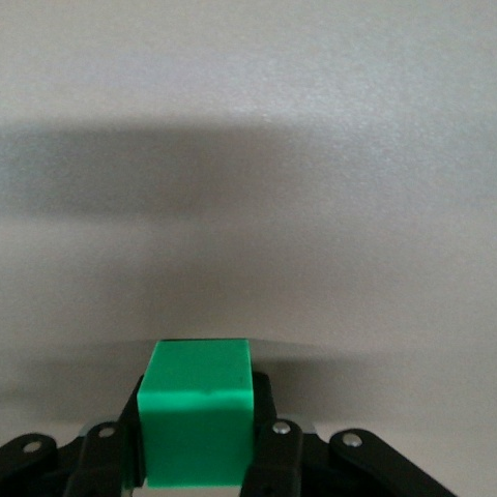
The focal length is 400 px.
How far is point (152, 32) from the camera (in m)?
0.12
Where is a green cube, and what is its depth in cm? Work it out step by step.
Location: (197, 413)
Edge pixels: (139, 414), (254, 414)
Size in pixels = 254 - 139 = 115 px
Real size ≈ 3.5 cm
Depth = focal length · real size / size in pixels = 400 · 3.5 / 115 = 12.2 cm
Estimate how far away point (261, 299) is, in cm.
14.5
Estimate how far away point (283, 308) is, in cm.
14.5
